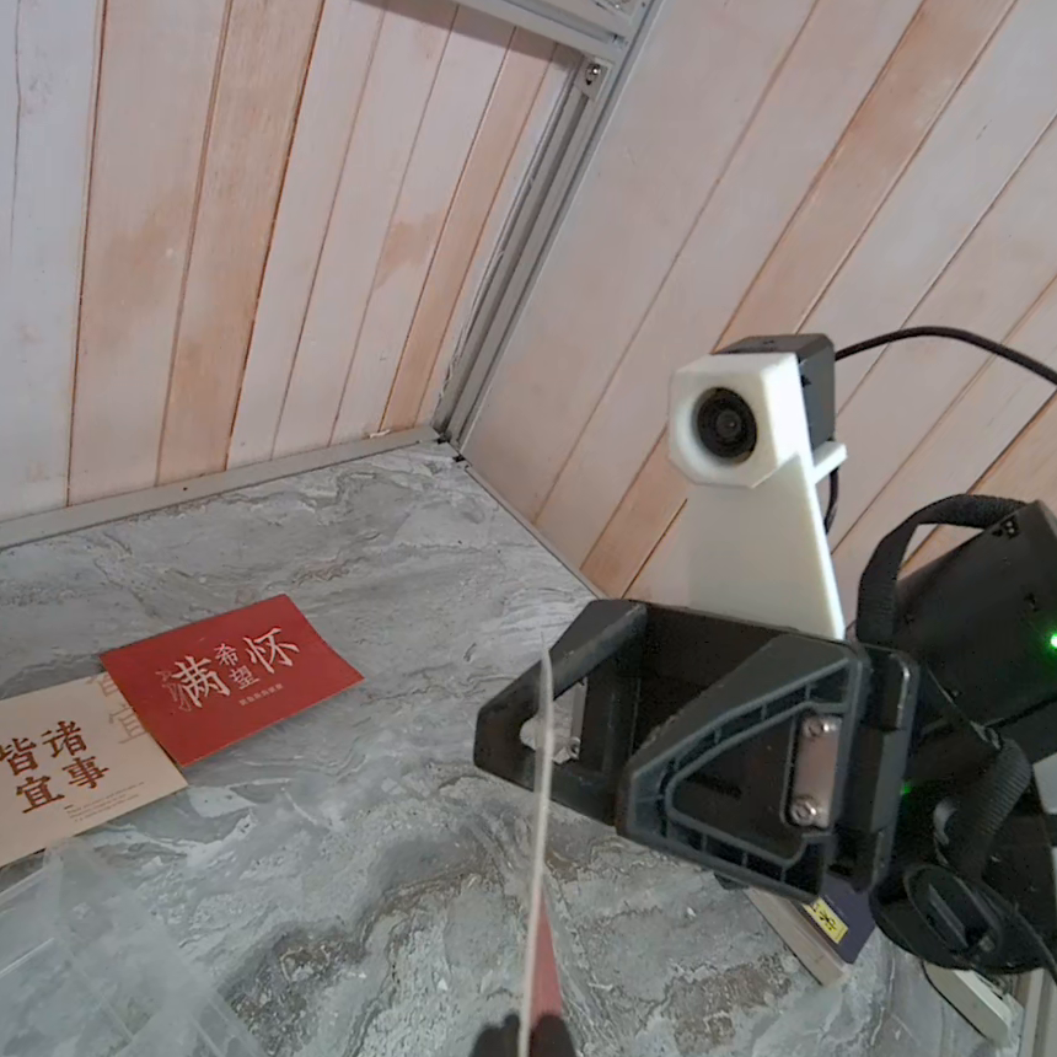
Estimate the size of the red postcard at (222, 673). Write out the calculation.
True span ≈ 12.5 cm
Edge pixels: (137, 714), (313, 630)
Span in the image = sqrt((313 - 137)^2 + (714 - 630)^2) = 195 px
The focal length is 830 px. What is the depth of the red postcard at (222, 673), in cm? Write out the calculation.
Distance from the camera = focal length * true span / span in the image = 830 * 12.5 / 195 = 53.2 cm
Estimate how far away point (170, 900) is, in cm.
41.9
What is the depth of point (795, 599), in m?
0.23
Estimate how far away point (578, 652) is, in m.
0.23
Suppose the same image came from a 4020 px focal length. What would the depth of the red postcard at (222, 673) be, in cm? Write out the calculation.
Distance from the camera = focal length * true span / span in the image = 4020 * 12.5 / 195 = 257.7 cm
